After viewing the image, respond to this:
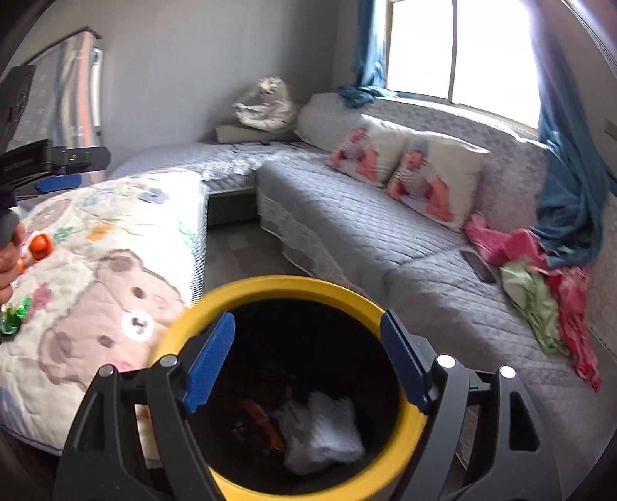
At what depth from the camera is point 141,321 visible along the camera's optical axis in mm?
209

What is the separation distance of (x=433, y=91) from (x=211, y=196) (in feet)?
5.529

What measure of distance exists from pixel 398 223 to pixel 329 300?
0.528 m

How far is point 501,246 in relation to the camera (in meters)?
0.541

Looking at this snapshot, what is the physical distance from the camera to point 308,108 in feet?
5.932

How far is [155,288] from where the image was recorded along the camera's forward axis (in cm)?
25.6

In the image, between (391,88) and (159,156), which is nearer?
(159,156)

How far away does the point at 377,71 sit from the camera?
53.76 inches

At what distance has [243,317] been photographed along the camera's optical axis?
0.283 m

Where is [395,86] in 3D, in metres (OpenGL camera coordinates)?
(0.716, 1.365, -1.521)

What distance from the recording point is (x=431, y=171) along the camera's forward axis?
80.9 cm

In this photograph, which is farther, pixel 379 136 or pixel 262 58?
pixel 262 58

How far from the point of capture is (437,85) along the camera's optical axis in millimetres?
1210

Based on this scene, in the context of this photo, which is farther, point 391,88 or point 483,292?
point 391,88

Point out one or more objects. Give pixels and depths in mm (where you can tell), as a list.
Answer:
- yellow-rimmed black trash bin (270, 287): 288 mm
- green scrap (13, 314)

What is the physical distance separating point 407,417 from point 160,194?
0.559 metres

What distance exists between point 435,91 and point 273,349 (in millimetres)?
1865

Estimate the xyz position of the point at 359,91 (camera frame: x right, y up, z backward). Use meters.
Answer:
(0.355, 1.124, -1.369)
